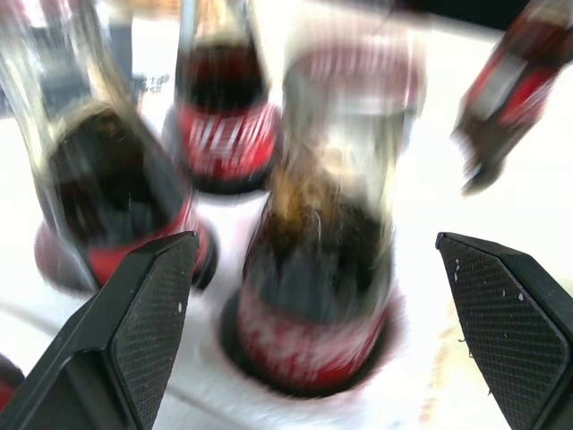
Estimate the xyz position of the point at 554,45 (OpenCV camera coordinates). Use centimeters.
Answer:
(17.4, -11.0, 22.5)

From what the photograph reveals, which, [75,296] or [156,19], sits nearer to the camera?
[75,296]

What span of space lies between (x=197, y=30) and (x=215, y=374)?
0.148 metres

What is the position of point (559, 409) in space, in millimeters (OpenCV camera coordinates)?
(48, 34, 61)

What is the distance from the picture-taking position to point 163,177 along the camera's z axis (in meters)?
0.135

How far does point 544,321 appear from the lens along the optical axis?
62 mm

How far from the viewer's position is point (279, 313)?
0.352 ft

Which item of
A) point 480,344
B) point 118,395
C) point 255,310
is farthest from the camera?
point 255,310

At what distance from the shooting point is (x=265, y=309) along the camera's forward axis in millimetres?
110

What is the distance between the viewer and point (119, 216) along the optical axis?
0.128 metres

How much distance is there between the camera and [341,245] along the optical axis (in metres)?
0.099

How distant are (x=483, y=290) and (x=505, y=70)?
231 millimetres

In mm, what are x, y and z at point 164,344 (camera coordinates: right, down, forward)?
(-26, 28, 76)

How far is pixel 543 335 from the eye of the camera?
0.062 meters

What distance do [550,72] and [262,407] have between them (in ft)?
0.891

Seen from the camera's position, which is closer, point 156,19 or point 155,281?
point 155,281

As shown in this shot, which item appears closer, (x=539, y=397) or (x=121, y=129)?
(x=539, y=397)

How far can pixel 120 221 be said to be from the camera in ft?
0.423

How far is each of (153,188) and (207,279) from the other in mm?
53

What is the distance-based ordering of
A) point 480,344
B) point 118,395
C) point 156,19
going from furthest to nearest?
1. point 156,19
2. point 480,344
3. point 118,395

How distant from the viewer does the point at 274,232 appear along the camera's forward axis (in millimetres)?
99
